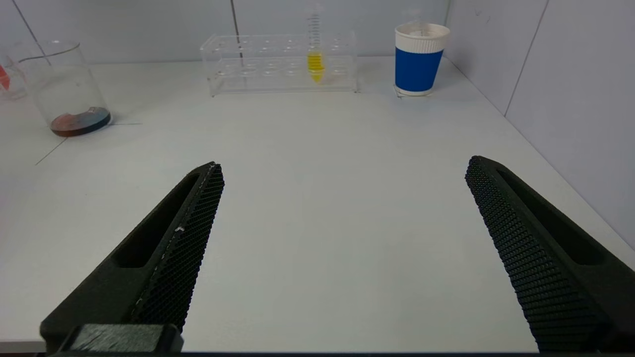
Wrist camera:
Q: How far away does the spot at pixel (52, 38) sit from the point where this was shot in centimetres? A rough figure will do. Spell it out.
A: sixty-three centimetres
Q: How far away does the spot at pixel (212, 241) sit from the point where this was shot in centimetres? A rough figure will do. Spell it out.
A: twenty-eight centimetres
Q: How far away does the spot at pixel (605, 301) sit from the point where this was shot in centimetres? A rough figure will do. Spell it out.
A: six centimetres
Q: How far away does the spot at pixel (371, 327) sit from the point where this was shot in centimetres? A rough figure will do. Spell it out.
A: twenty-two centimetres
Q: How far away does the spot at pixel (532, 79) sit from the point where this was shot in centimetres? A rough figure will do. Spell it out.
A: thirty-eight centimetres
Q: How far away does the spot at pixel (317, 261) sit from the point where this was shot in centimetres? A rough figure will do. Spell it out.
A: twenty-six centimetres
